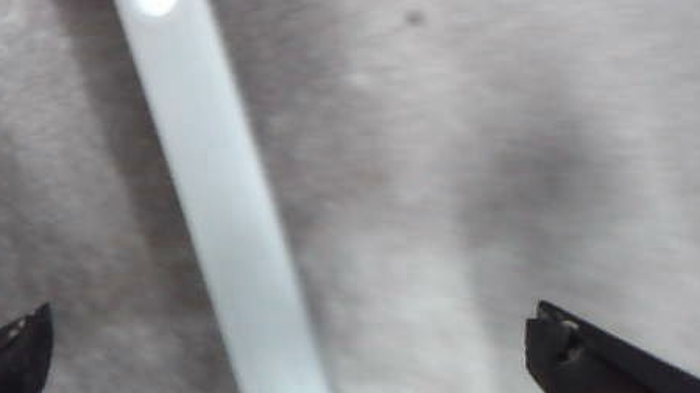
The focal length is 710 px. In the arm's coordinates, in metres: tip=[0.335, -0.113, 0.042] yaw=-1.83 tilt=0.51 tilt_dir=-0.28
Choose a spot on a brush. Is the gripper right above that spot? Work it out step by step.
Brush: at (205, 187)
Going straight down, the gripper lands at: (292, 325)
Offset right in the image ≈ -0.019 m
Offset up in the image ≈ 0.030 m
Image right, in the arm's axes = (cos(yaw), sin(yaw)) = (cos(-1.83), sin(-1.83)) = (-0.256, -0.967)
Image up, in the arm's axes = (-sin(yaw), cos(yaw)) = (0.967, -0.256)
Move = offset right × image right + offset up × image up = -0.019 × (-0.256, -0.967) + 0.030 × (0.967, -0.256) = (0.034, 0.011) m
Target = tip + move = (0.335, -0.113) + (0.034, 0.011) = (0.369, -0.102) m
Length of the move = √(0.034² + 0.011²) = 0.036 m
Lined up (within 0.02 m)? 0.036 ≥ 0.02, so no
